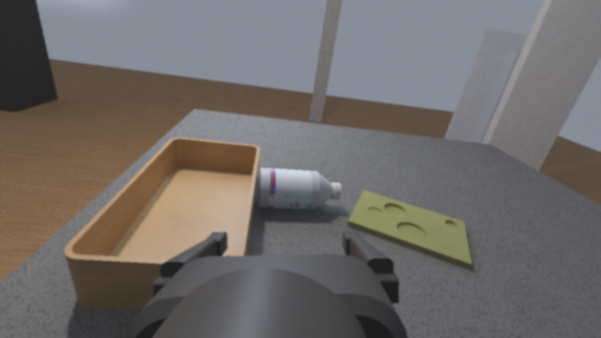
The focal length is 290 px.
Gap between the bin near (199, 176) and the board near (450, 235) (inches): 6.2 in
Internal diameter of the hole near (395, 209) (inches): 1.7 in
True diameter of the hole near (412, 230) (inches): 2.0 in
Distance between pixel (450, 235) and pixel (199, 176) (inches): 18.1 in
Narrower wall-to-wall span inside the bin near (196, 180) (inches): 6.3 in
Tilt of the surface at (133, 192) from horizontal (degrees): 90°
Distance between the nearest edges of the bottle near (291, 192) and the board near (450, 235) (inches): 1.2 in
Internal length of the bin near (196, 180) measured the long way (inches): 12.6 in
